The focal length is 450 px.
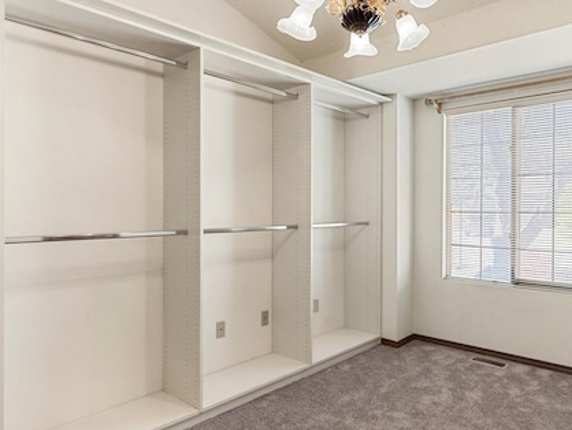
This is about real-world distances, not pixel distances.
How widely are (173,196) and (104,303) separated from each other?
72 centimetres

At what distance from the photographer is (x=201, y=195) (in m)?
2.60

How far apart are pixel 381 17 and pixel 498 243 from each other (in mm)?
2483

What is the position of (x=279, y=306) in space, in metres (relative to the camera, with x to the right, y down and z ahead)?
(-0.04, 0.71, 3.55)

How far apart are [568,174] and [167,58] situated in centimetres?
294

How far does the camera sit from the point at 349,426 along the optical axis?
2.55 meters

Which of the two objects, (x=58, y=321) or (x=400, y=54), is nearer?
(x=58, y=321)

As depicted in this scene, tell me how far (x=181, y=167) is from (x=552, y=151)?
2.75 metres

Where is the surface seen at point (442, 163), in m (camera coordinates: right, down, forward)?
(1.41, -0.46, 3.96)

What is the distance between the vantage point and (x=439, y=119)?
3966 millimetres

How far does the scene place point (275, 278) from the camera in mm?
3586

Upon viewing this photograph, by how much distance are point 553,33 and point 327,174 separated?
2093 millimetres

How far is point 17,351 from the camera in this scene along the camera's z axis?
2.39 meters

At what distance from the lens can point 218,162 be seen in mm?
3267

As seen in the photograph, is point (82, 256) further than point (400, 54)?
No

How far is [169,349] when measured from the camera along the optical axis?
287 cm

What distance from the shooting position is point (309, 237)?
3280mm

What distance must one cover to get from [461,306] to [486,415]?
1343 mm

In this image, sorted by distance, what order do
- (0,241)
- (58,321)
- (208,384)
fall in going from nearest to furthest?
1. (0,241)
2. (58,321)
3. (208,384)

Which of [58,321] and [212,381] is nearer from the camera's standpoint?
[58,321]

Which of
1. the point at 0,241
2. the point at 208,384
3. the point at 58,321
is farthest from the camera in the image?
the point at 208,384

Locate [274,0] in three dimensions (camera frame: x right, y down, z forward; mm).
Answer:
(-71, -1496, 3208)

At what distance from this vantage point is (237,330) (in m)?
3.41
